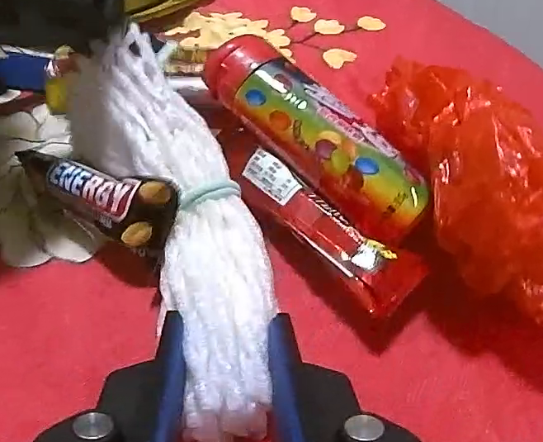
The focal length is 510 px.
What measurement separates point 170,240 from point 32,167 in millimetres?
67

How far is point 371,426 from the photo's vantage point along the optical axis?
0.263 feet

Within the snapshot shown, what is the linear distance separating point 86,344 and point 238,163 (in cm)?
8.2

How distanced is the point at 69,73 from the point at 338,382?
136mm

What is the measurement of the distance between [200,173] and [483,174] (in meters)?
0.080

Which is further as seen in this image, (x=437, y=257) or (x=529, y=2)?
(x=529, y=2)

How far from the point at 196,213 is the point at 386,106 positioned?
0.087 m

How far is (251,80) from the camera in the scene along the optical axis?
16.6cm

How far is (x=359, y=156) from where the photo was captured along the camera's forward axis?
15.9 cm

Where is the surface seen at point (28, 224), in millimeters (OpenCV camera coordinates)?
(-88, 2, 169)

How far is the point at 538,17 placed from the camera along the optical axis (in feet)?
2.448

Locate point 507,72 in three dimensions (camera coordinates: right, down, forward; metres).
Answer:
(0.132, -0.081, 0.251)

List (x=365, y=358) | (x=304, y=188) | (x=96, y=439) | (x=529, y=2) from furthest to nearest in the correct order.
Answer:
(x=529, y=2), (x=304, y=188), (x=365, y=358), (x=96, y=439)

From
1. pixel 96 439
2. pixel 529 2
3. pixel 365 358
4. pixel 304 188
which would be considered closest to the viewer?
pixel 96 439

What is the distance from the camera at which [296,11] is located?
287 millimetres

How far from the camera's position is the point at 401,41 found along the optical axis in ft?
0.876

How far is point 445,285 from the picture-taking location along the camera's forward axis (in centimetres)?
15.6

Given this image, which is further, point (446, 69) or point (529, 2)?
point (529, 2)

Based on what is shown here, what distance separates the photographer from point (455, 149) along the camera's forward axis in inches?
5.18

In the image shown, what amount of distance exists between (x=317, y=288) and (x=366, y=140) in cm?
5.0

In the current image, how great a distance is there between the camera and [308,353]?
0.460ft

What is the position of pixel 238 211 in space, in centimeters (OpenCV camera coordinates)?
(-1.0, -0.3, 14.5)

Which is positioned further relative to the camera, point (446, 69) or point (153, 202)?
point (446, 69)
